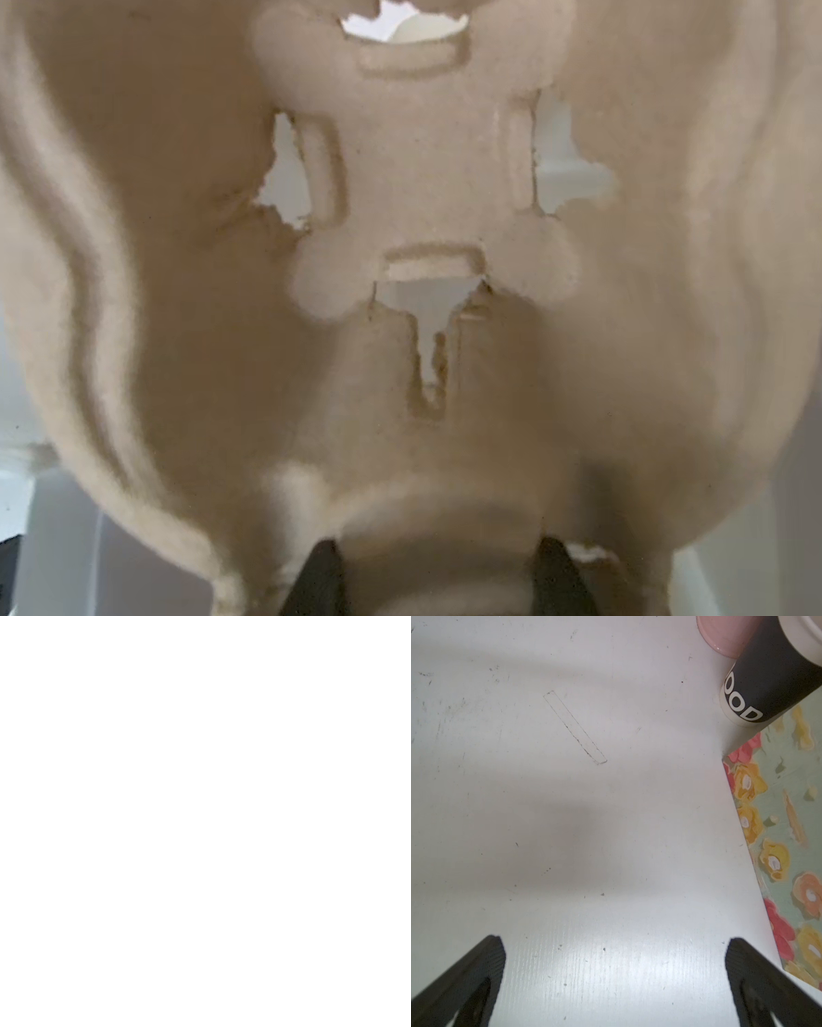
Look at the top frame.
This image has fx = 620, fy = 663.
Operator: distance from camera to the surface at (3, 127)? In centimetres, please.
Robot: Around 6.5 centimetres.
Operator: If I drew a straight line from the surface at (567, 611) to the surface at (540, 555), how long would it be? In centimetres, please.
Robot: Roughly 1.0 centimetres.
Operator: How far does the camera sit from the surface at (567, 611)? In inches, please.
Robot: The depth is 3.2 inches.
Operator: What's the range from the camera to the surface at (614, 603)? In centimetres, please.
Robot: Maybe 8.3 centimetres.
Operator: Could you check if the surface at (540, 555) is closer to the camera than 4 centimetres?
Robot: no
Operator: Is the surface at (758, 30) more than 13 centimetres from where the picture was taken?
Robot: no
